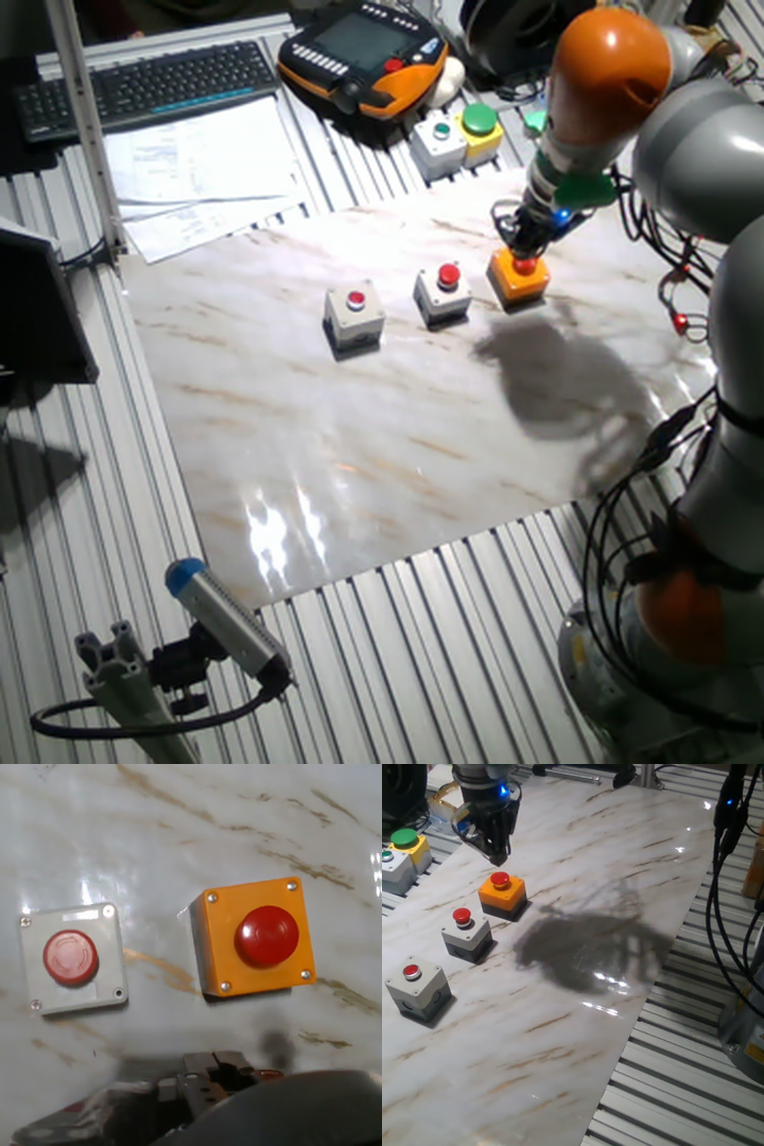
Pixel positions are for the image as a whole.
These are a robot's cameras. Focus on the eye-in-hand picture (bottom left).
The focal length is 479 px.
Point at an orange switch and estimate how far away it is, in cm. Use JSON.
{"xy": [257, 937], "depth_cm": 32.3}
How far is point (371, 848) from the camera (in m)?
0.419
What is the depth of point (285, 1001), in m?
0.408
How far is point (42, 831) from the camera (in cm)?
40.4
